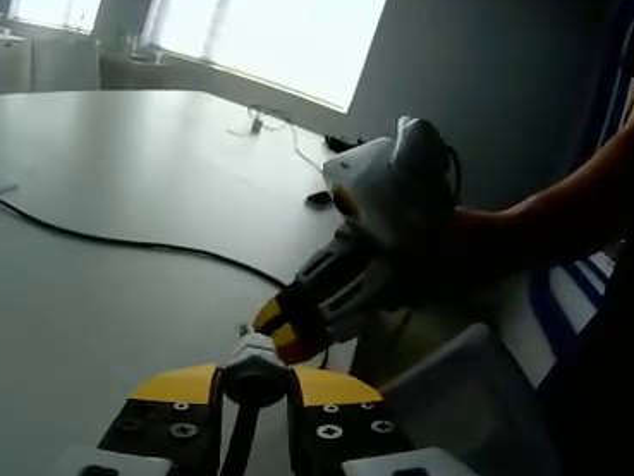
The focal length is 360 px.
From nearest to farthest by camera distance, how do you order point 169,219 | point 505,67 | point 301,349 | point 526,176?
point 301,349, point 169,219, point 505,67, point 526,176

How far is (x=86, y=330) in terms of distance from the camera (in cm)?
30.7

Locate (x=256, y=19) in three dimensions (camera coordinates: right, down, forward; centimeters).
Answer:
(-39.1, -159.4, 229.7)

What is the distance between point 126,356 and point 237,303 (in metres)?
0.174

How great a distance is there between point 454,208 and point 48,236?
0.479m

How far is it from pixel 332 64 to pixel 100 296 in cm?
233.9

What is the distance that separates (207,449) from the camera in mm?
70

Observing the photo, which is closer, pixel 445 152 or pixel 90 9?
pixel 445 152

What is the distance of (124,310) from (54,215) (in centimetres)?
22.1

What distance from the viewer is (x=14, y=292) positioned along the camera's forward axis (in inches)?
11.35

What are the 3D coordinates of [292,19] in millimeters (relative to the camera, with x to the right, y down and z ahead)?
(-120, -1536, 2245)

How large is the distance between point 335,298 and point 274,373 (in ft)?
0.467

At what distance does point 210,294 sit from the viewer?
0.449 metres

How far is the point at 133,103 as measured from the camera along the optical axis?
3.902 ft

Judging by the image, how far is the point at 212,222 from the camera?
0.621 metres

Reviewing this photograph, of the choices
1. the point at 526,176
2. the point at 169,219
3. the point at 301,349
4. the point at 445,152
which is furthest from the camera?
the point at 526,176

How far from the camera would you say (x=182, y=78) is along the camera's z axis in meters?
2.475

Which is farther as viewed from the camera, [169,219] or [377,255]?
[169,219]

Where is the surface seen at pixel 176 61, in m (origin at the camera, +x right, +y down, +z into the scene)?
(-1.065, -1.382, 2.439)

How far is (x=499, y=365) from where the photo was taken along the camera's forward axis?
0.898ft

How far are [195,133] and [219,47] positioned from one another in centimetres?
175.1

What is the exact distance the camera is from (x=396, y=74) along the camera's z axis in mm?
2144

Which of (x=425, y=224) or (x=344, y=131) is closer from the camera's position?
(x=425, y=224)
